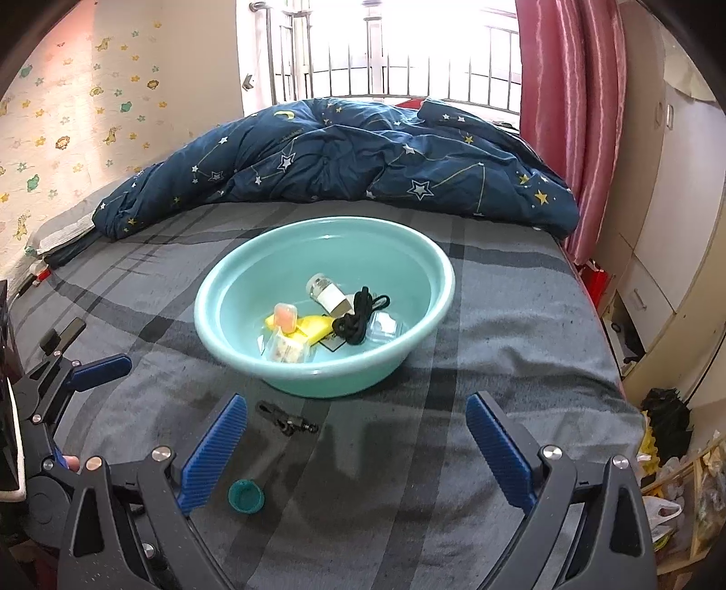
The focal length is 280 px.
**Question:** How far is the navy star-print duvet seen at (354,159) from where the picture was taken?
(A) 59 centimeters
(B) 103 centimeters
(C) 181 centimeters
(D) 316 centimeters
**Answer:** A

**Question:** How far is the clip seen at (286,419) from where the picture was taken?
(A) 81 centimeters
(B) 24 centimeters
(C) 44 centimeters
**Answer:** B

**Question:** How far is the teal cap seen at (246,495) from where the picture was taken?
(A) 5 centimeters
(B) 19 centimeters
(C) 2 centimeters
(D) 9 centimeters
**Answer:** B

**Question:** How far is the teal basin seen at (435,268) from where the picture was taken?
(A) 6 centimeters
(B) 17 centimeters
(C) 10 centimeters
(D) 28 centimeters
**Answer:** D

**Question:** How far is the yellow packet seen at (313,327) from where the picture was taken?
(A) 125 centimeters
(B) 33 centimeters
(C) 17 centimeters
(D) 64 centimeters
**Answer:** B

**Question:** How far is the small bottle seen at (327,290) from where the picture was taken?
(A) 35 centimeters
(B) 24 centimeters
**Answer:** A

